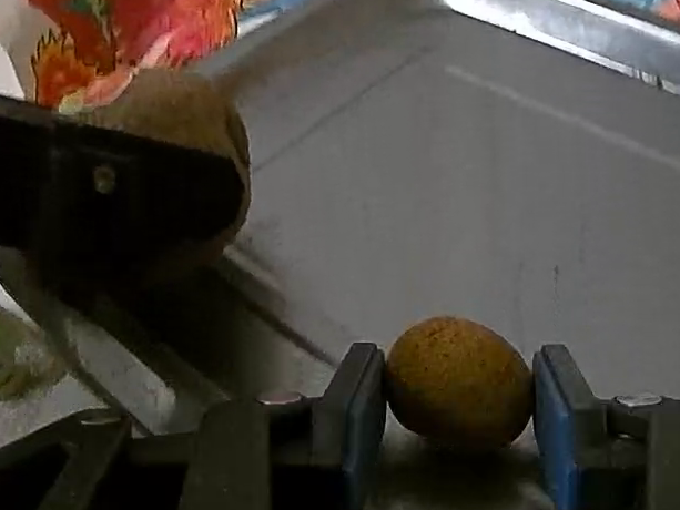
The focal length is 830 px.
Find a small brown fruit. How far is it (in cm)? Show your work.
Position in the image: (458, 381)
Endpoints: (396, 339), (521, 433)
Apparent size = √((521 − 396)² + (433 − 339)²) = 156 px
Physical size ≈ 2.7 cm
Distance from the camera = focal length × physical size ÷ apparent size = 830 × 2.7 ÷ 156 = 14.4 cm
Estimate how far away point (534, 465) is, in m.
0.167
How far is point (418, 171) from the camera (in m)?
0.240
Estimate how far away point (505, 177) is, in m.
0.237
